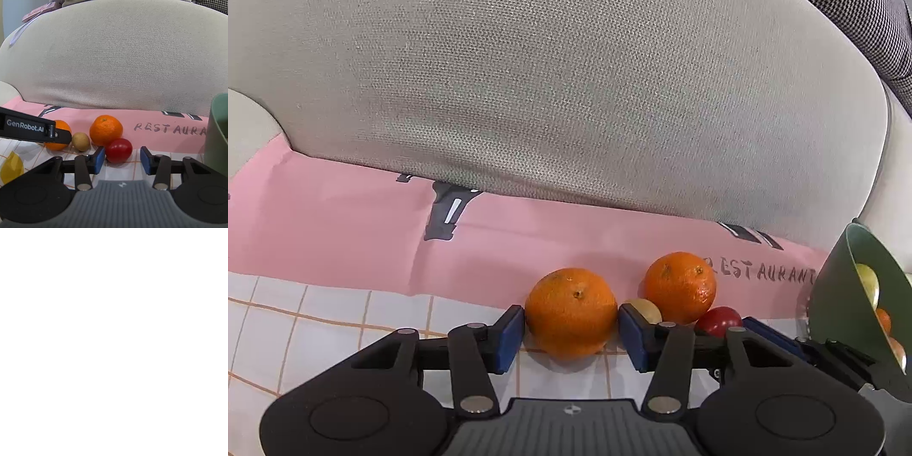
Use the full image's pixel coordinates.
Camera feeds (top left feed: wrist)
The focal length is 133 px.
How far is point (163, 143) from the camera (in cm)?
18.6
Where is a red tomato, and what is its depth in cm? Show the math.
Location: (119, 150)
Endpoints: (116, 138), (121, 162)
Apparent size = √((121 − 116)² + (162 − 138)²) = 25 px
Physical size ≈ 3.1 cm
Depth = focal length × physical size ÷ apparent size = 133 × 3.1 ÷ 25 = 16.5 cm
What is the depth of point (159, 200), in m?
0.046
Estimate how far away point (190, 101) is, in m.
0.255
